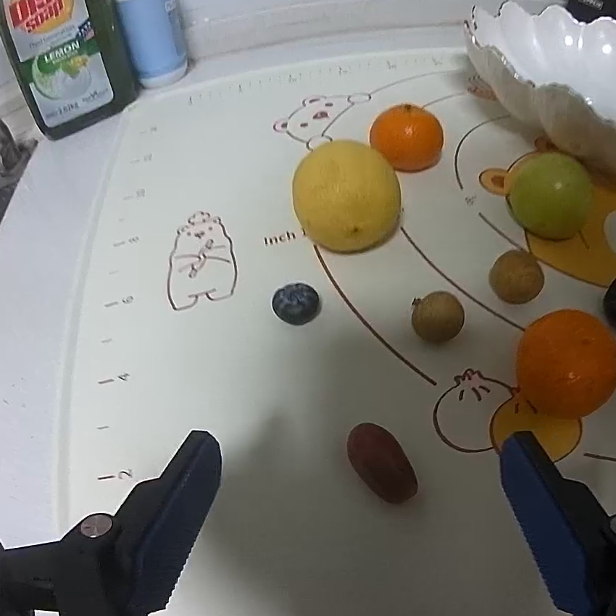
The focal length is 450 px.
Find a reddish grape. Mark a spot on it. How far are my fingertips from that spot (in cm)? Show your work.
Where the fingertips would meet: at (358, 435), depth ≈ 13.1 cm
Reddish grape: at (382, 463), depth ≈ 15.5 cm
Ahead = object depth - fingertip depth = 15.5 - 13.1 = 2.4 cm
Right of the fingertips ≈ 0.8 cm
Down from the fingertips ≈ 1.7 cm
Total distance = sqrt(ahead^2 + right^2 + down^2) = sqrt(2.4^2 + 0.8^2 + 1.7^2) = 3.0 cm
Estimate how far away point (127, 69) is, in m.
0.350
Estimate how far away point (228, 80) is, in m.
0.384
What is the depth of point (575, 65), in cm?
36.3
